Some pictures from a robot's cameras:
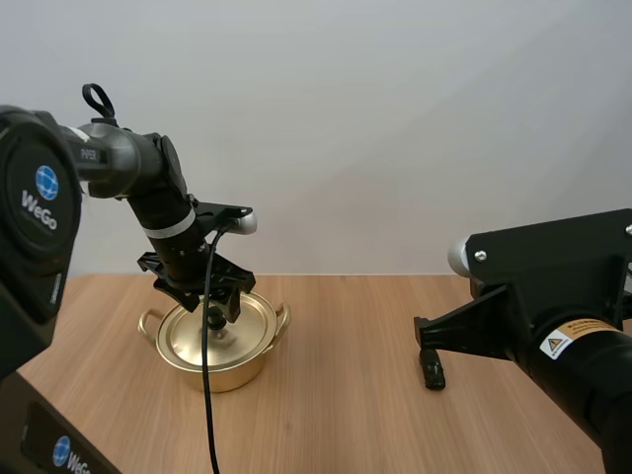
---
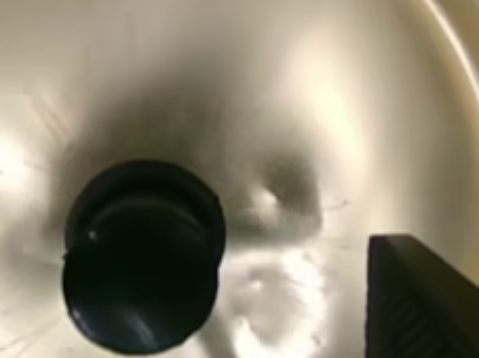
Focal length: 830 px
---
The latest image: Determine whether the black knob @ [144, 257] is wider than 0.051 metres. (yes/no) no
